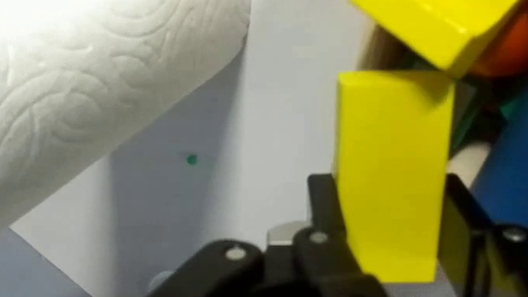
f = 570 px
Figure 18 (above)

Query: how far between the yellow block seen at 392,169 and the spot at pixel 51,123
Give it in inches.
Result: About 3.9 inches, straight-line.
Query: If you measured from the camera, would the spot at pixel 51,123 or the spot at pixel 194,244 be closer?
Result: The closer one is the spot at pixel 51,123.
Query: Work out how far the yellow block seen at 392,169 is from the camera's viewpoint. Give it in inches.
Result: Somewhere near 6.3 inches.
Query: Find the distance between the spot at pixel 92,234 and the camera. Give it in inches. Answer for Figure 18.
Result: It's 16.4 inches away.
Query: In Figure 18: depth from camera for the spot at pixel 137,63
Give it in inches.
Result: Depth: 7.6 inches.
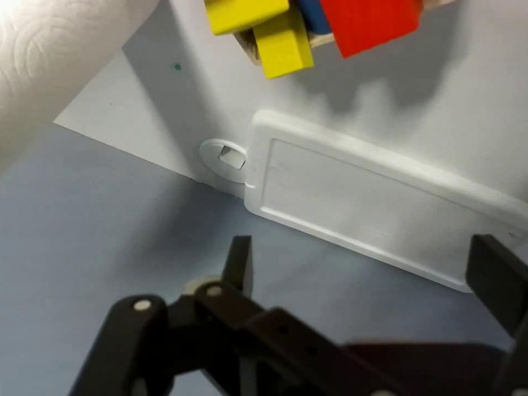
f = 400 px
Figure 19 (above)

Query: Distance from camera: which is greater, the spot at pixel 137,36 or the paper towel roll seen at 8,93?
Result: The spot at pixel 137,36 is farther.
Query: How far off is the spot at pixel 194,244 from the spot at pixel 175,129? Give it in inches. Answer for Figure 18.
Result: About 3.4 inches, straight-line.
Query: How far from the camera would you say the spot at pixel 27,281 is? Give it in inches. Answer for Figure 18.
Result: Approximately 17.8 inches.
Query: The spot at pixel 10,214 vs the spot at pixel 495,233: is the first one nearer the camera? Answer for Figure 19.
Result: no
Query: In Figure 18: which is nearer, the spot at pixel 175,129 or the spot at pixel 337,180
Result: The spot at pixel 337,180 is closest.
